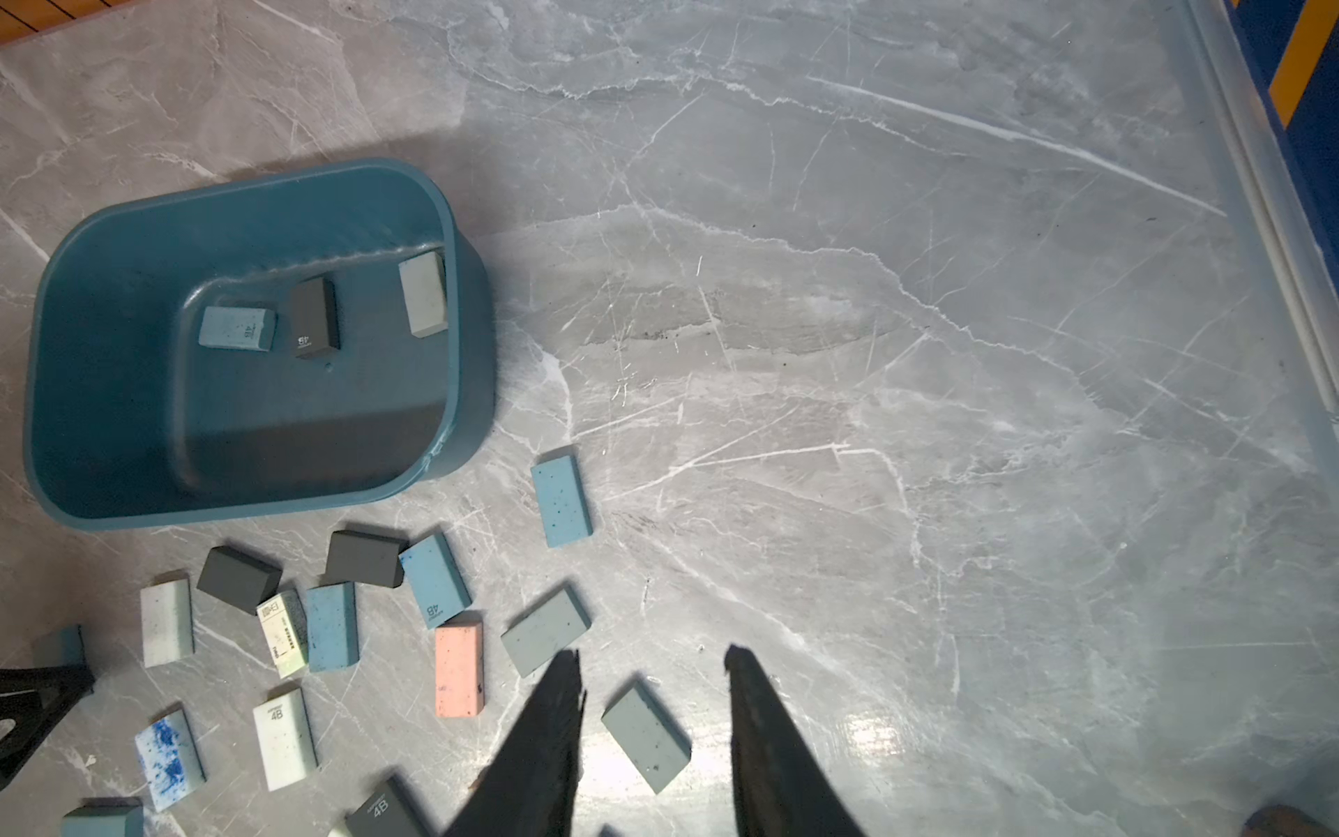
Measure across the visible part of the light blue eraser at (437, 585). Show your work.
Actual span ≈ 4.3 cm
Endpoints: (418, 543), (451, 616)
Span in pixels = √((451 − 418)² + (616 − 543)²) = 80 px
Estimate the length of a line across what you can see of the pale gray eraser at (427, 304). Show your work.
Actual span ≈ 4.8 cm
Endpoints: (419, 256), (432, 334)
Span in pixels = √((432 − 419)² + (334 − 256)²) = 79 px
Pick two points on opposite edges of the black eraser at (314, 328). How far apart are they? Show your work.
Actual span ≈ 4.8 cm
Endpoints: (308, 280), (318, 356)
Span in pixels = √((318 − 308)² + (356 − 280)²) = 77 px
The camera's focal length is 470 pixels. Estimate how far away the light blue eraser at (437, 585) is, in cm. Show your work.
Depth = focal length × actual span / span in pixels = 470 × 4.3 / 80 = 25.3 cm
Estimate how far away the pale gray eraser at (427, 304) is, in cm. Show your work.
Depth = focal length × actual span / span in pixels = 470 × 4.8 / 79 = 28.6 cm
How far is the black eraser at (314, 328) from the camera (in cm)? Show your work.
Depth = focal length × actual span / span in pixels = 470 × 4.8 / 77 = 29.3 cm
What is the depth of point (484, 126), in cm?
31.2
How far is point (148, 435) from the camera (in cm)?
29.5
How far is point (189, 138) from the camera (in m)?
0.341
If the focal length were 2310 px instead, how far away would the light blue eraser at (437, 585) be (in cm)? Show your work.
Depth = focal length × actual span / span in pixels = 2310 × 4.3 / 80 = 124.2 cm
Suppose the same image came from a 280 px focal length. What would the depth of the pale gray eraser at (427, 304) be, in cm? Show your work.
Depth = focal length × actual span / span in pixels = 280 × 4.8 / 79 = 17.0 cm
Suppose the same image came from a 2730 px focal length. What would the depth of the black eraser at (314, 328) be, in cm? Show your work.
Depth = focal length × actual span / span in pixels = 2730 × 4.8 / 77 = 170.2 cm
